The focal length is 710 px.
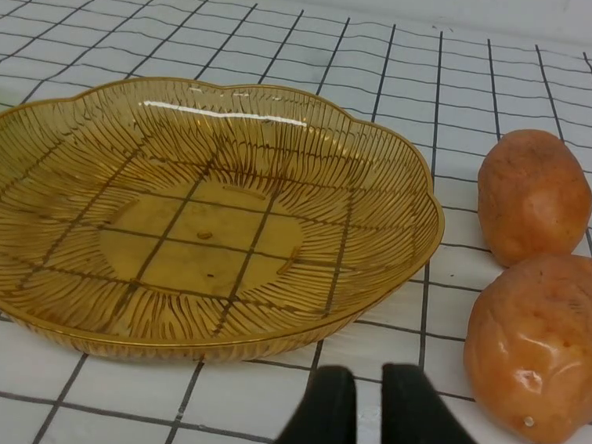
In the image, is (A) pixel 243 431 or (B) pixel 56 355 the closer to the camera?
(A) pixel 243 431

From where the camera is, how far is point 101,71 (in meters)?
0.56

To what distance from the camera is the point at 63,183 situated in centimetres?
42.2

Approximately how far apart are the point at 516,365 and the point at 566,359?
0.74 inches

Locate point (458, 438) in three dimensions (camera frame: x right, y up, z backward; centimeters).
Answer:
(2.0, -2.7, -8.8)

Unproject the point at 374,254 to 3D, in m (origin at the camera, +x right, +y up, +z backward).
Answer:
(0.043, -0.018, -0.384)

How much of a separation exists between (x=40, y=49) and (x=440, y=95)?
32.3cm

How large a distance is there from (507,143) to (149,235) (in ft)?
0.68

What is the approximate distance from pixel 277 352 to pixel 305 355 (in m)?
0.03

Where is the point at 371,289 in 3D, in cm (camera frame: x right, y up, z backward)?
(3.8, -3.4, -35.2)

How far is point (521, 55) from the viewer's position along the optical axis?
67.4 centimetres

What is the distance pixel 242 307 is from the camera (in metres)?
0.35

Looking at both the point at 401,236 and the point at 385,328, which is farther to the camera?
the point at 401,236

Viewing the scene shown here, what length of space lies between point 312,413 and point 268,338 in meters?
0.19

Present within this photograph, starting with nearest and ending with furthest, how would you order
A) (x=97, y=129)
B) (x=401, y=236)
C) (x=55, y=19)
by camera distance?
(x=401, y=236), (x=97, y=129), (x=55, y=19)

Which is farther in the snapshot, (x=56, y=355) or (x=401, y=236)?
(x=401, y=236)

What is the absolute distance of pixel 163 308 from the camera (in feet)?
1.13

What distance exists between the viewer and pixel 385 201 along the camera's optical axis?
416 mm

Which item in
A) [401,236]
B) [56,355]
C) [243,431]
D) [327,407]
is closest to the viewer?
[327,407]

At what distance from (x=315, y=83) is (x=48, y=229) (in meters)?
0.26

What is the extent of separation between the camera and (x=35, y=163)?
0.42m

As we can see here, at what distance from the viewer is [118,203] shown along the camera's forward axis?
41.5 centimetres

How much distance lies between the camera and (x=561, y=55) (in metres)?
0.68
